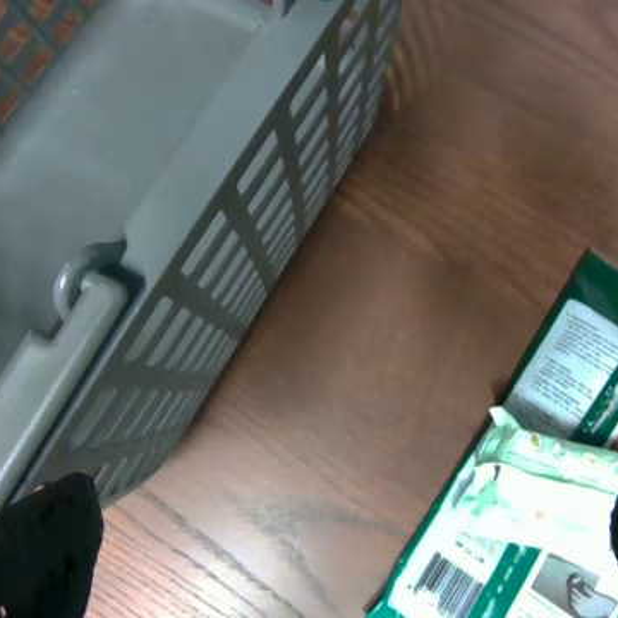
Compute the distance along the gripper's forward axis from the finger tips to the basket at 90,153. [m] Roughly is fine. 0.35 metres
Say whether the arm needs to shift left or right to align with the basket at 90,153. Left
